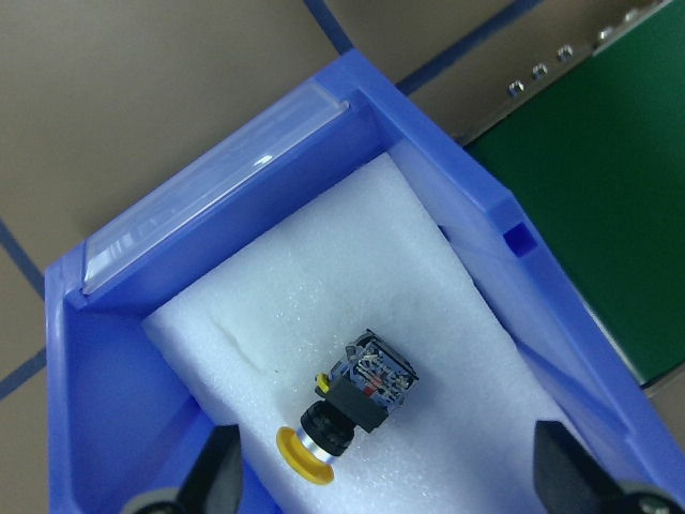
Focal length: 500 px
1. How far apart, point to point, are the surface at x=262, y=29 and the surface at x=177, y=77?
A string stretched from the surface at x=262, y=29 to the surface at x=177, y=77 would measure 56 millimeters.
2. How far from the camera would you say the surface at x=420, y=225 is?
Along the camera's viewing axis, the surface at x=420, y=225 is 262 millimeters out.
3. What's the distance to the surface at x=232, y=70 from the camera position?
Along the camera's viewing axis, the surface at x=232, y=70 is 281 millimeters out.
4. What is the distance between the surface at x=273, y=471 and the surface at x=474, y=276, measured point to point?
In the real scene, the surface at x=273, y=471 and the surface at x=474, y=276 are separated by 153 millimeters, point to point.
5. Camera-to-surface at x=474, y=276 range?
The range from the camera to the surface at x=474, y=276 is 255 millimeters.
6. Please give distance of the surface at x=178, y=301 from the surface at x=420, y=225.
The estimated distance from the surface at x=420, y=225 to the surface at x=178, y=301 is 135 millimeters.
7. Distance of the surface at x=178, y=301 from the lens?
The camera is separated from the surface at x=178, y=301 by 267 millimeters.
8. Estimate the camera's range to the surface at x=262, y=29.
The estimated depth of the surface at x=262, y=29 from the camera is 279 millimeters.
